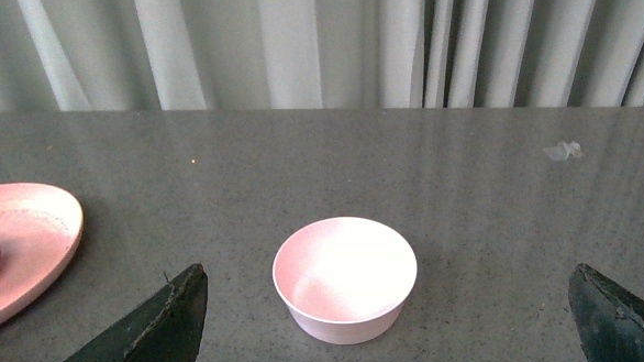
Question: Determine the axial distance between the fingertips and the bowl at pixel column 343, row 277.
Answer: Around 23.3 centimeters to go.

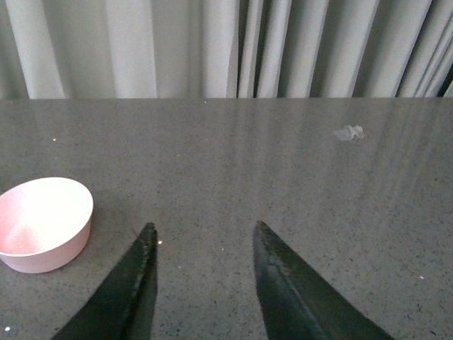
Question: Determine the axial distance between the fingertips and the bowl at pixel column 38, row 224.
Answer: Around 24.1 centimeters to go.

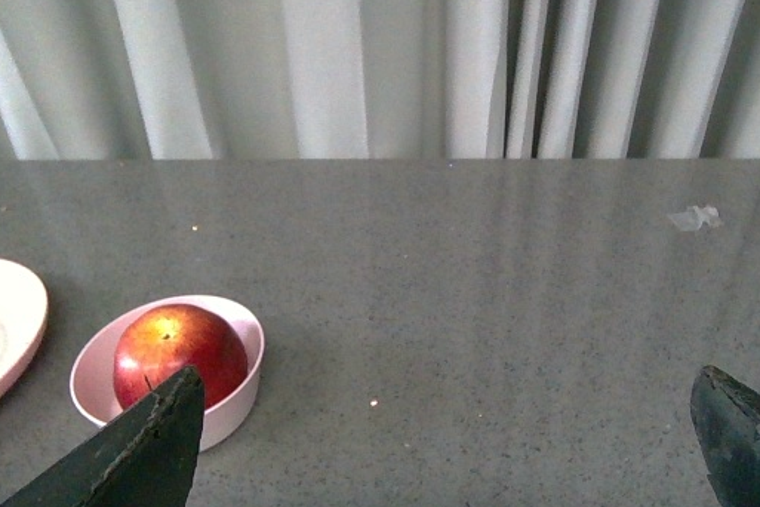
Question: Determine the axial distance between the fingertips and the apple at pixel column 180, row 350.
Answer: Around 18.9 centimeters to go.

